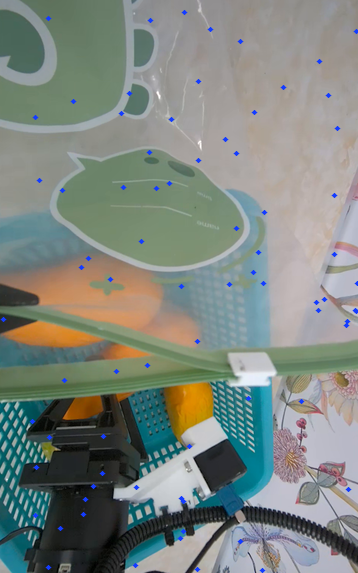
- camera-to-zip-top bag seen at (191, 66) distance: 26 centimeters
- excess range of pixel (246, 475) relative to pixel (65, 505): 14 centimeters
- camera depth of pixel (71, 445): 17 centimeters
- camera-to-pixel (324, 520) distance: 36 centimeters
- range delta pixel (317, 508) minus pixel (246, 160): 7 centimeters
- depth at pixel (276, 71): 30 centimeters
